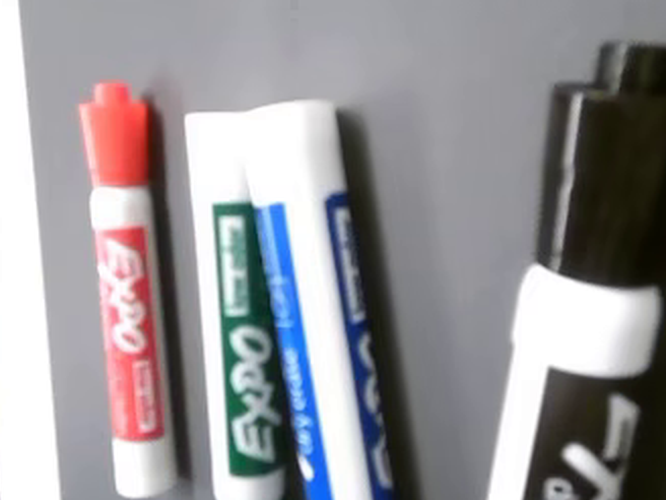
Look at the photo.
Side to side, the width of the red marker seen at (x=128, y=311) is about 17 mm.
Taking its longest dimension, the red marker seen at (x=128, y=311) measures about 125 mm.
Comparing the red marker seen at (x=128, y=311) with the black marker seen at (x=585, y=413), the nearer to the camera is the black marker.
Going straight from the green marker seen at (x=236, y=393) to the red marker seen at (x=128, y=311) covers 63 mm.
Between the blue marker seen at (x=331, y=350) and the green marker seen at (x=236, y=393), the greater distance from the camera belongs to the green marker.
